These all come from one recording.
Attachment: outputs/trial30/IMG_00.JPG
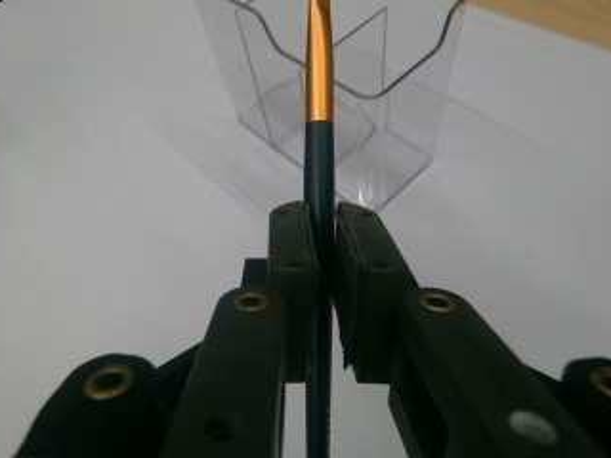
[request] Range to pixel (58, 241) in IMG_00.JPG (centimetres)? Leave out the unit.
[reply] 25.8
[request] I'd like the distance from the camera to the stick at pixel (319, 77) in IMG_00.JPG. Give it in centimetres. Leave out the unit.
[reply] 9.1
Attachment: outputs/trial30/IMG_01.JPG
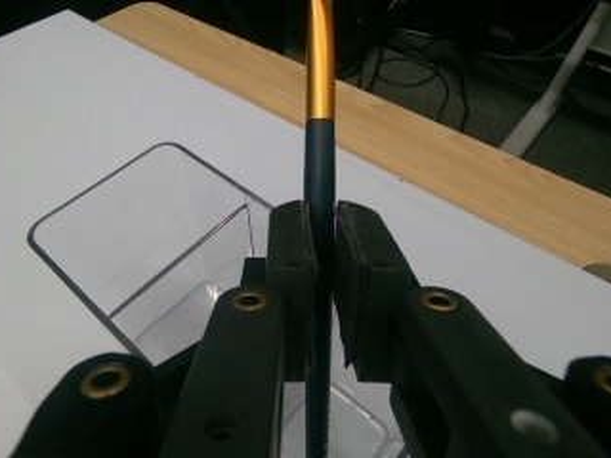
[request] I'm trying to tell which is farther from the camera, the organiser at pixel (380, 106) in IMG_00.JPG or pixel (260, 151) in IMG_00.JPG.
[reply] pixel (260, 151) in IMG_00.JPG
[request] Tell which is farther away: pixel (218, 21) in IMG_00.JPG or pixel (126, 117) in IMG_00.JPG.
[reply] pixel (126, 117) in IMG_00.JPG
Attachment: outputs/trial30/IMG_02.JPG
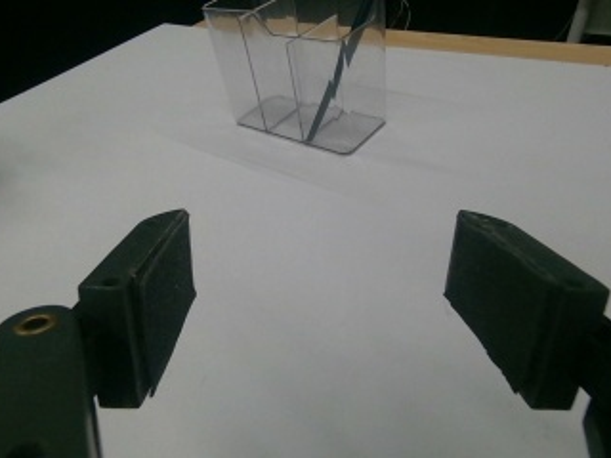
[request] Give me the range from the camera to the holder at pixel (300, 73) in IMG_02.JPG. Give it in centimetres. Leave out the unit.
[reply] 28.7
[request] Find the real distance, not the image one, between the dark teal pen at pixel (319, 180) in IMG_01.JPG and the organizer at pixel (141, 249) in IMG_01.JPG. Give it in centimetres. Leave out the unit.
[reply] 10.8
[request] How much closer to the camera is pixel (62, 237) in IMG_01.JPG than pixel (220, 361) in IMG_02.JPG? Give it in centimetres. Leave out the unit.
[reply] 6.7
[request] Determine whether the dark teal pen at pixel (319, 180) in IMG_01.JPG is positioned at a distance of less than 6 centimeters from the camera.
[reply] no
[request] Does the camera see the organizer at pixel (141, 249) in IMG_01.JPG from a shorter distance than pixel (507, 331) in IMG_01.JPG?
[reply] yes
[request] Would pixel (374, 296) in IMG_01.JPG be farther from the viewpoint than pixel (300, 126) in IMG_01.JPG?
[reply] no
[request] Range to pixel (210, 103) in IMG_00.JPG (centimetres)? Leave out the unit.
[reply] 30.6
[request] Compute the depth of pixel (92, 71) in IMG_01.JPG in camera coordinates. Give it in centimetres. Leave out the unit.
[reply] 36.2
